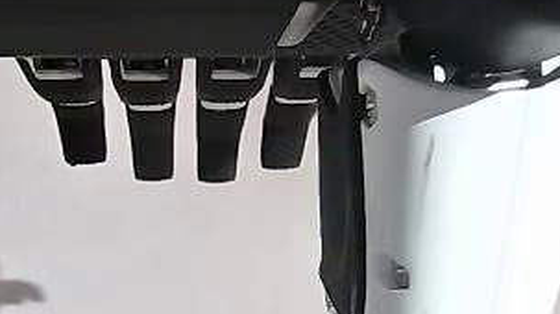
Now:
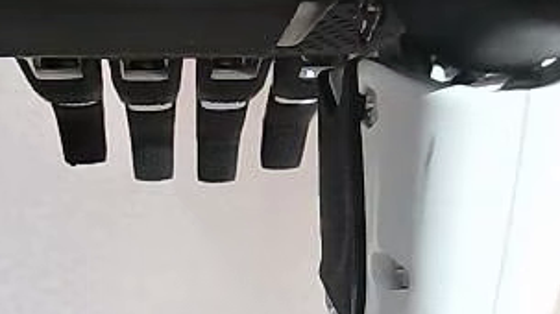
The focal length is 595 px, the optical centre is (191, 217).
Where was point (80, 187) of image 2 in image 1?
[167, 199]
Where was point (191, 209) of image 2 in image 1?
[280, 203]
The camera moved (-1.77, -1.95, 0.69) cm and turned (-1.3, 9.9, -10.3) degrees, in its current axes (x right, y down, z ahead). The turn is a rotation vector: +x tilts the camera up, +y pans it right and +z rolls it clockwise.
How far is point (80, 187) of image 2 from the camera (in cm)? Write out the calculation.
Same point in image 1: (167, 199)
Lens distortion: small
Corrected for the turn = (167, 199) rotated by (1.3, -9.9, 10.3) degrees = (68, 172)
Shift in y = 172 − 187 = -15 px
Pixels from centre = 172 − 217 = -45 px
Depth = (focal length × move down − pixels from centre × move ahead) / shift = (595 × (-1.95) − (-45) × 0.69) / (-15) = (-1160.25 − (-31.05)) / (-15) = -1129.2 / (-15) = 75.3 cm
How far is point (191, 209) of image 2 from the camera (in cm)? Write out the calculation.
Same point in image 1: (280, 203)
Lens distortion: small
Corrected for the turn = (280, 203) rotated by (1.3, -9.9, 10.3) degrees = (179, 197)
Shift in x = 179 − 191 = -12 px
Pixels from centre = 179 − 191 = -12 px
Depth = (focal length × move right − pixels from centre × move ahead) / shift = (595 × (-1.77) − (-12) × 0.69) / (-12) = (-1053.15 − (-8.28)) / (-12) = -1044.87 / (-12) = 87.1 cm
